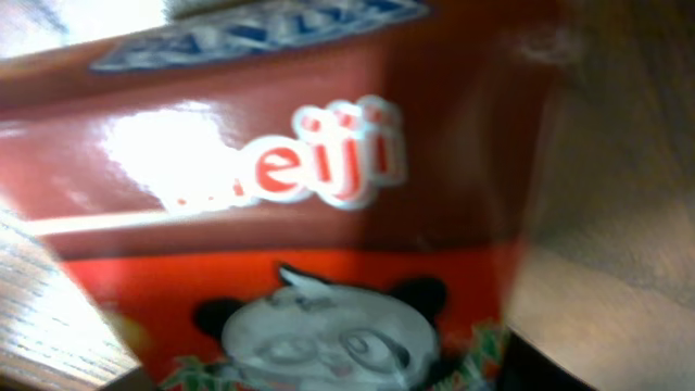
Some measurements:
Is the spot at (494, 350) further back in the scene than the spot at (554, 231)?

nope

Is the spot at (23, 249) further back in the scene than the spot at (129, 356)?

nope

In this picture, how far from the camera is the spot at (671, 286)?

0.123 m

For this image, determine the depth of the spot at (565, 246).

0.110 m

